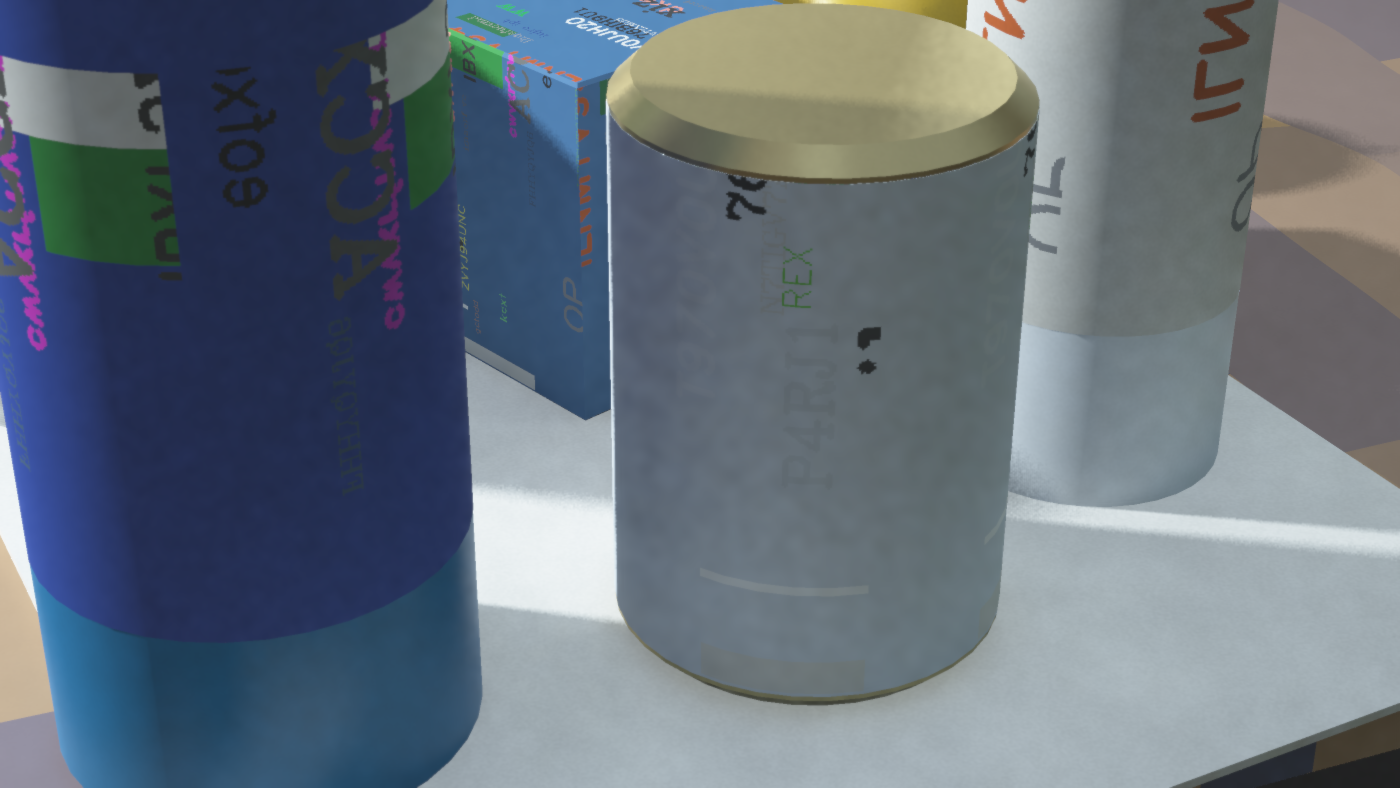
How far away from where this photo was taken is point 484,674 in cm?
42.3

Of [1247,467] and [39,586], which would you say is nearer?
[39,586]

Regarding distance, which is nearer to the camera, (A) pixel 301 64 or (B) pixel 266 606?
(A) pixel 301 64

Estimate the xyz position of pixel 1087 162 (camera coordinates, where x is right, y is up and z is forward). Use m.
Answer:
(0.074, 0.044, 0.438)

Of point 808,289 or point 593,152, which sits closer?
point 808,289

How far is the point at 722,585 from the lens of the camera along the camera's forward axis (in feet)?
1.319

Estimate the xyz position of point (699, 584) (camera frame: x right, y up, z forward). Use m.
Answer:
(0.000, -0.034, 0.405)

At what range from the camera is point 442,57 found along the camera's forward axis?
0.350 m

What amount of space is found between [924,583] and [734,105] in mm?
92

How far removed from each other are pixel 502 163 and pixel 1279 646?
0.628ft

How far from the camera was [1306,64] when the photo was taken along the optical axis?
0.702m

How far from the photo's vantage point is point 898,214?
365mm

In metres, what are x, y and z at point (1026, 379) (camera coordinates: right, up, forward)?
(0.067, 0.003, 0.466)

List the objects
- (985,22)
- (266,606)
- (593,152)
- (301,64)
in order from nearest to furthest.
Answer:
(301,64), (266,606), (985,22), (593,152)

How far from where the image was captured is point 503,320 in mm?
515

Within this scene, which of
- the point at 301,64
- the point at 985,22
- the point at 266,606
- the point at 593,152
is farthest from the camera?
the point at 593,152

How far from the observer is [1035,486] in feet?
1.561

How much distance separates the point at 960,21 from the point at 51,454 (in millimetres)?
313

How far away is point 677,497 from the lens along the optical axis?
0.400 metres

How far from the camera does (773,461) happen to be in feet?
1.267

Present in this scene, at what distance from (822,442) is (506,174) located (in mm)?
139

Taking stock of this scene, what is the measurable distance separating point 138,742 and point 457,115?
0.176m

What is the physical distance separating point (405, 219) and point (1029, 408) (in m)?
0.168
